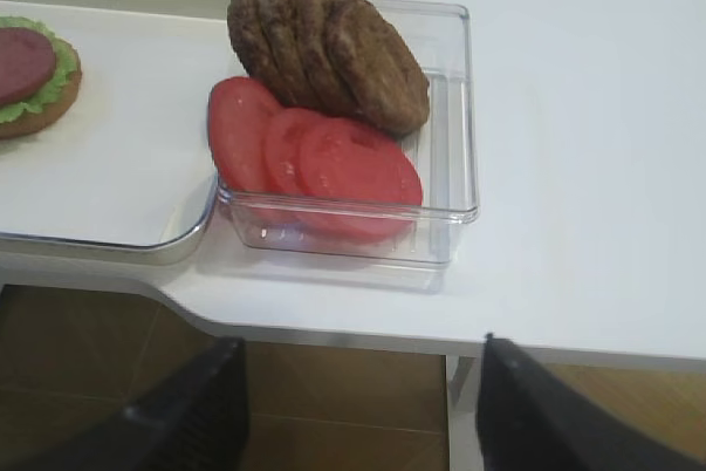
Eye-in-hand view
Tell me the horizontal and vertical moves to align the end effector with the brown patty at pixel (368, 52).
3 mm to the right and 58 mm up.
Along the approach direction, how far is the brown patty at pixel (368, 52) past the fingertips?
About 269 mm.
